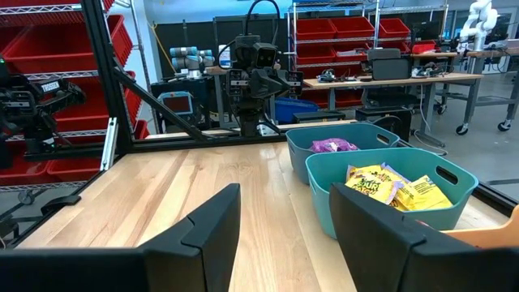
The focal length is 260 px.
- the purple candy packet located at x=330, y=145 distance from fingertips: 17 inches
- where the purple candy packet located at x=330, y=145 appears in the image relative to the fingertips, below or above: above
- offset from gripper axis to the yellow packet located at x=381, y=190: right: 6 inches; down: 5 inches
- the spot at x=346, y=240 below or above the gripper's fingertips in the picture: below
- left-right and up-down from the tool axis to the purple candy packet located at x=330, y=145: right: 5 inches; down: 5 inches
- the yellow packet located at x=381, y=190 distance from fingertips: 12 inches
